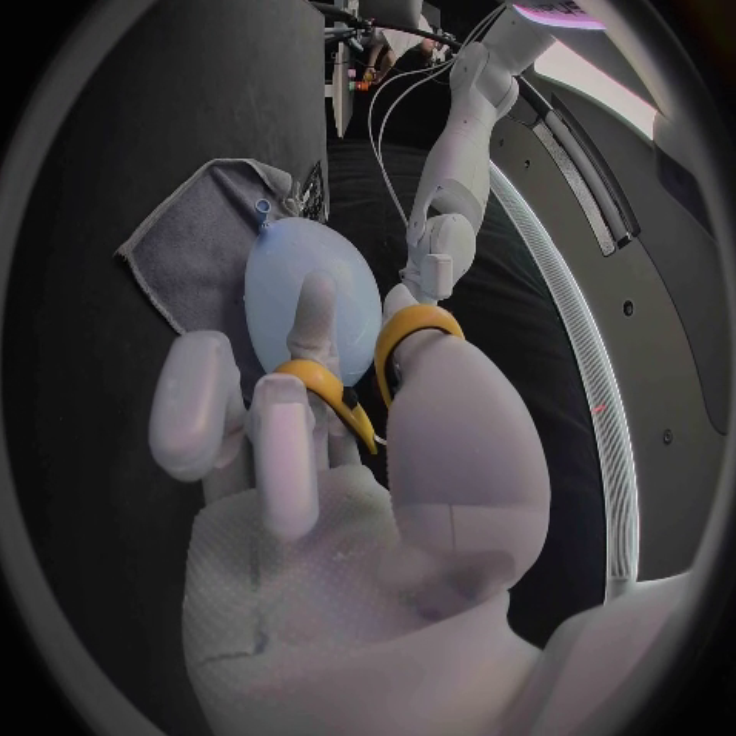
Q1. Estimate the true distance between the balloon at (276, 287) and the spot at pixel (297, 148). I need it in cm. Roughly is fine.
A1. Close to 35 centimetres.

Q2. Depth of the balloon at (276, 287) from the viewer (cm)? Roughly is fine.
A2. Close to 17 centimetres.

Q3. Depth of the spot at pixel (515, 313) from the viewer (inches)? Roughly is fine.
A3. Maybe 43 inches.

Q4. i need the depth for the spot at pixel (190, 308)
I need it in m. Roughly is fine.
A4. The depth is 0.13 metres.

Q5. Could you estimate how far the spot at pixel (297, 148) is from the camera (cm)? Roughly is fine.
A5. The spot at pixel (297, 148) sits about 32 centimetres away.

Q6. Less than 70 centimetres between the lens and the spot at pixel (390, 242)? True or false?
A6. false

